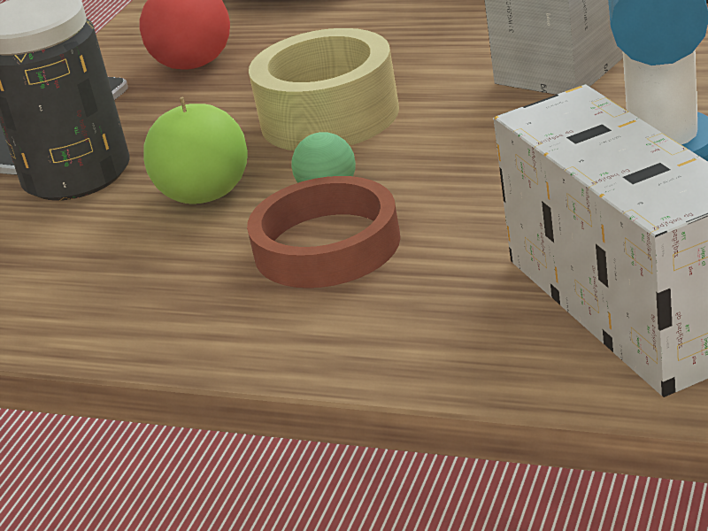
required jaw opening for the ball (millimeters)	40
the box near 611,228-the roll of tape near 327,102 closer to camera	box
